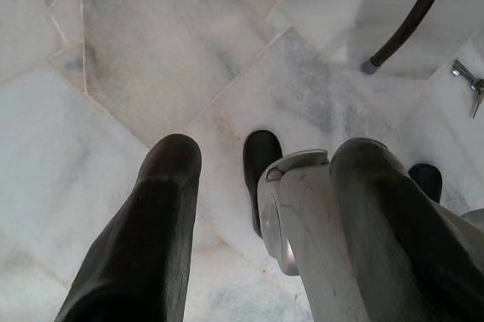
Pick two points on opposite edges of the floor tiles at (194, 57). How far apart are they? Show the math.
Physical size: about 30.6 cm
Endpoints: (85, 57), (255, 57)
Apparent size = 255 - 85 = 170 px
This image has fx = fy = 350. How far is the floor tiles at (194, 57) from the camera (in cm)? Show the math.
Depth = focal length * physical size / apparent size = 350 * 30.6 / 170 = 63.0 cm
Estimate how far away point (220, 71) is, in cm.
63.3
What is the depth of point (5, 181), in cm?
63.0
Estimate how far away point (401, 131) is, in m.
0.65
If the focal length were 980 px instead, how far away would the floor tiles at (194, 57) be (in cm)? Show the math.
Depth = focal length * physical size / apparent size = 980 * 30.6 / 170 = 176.4 cm
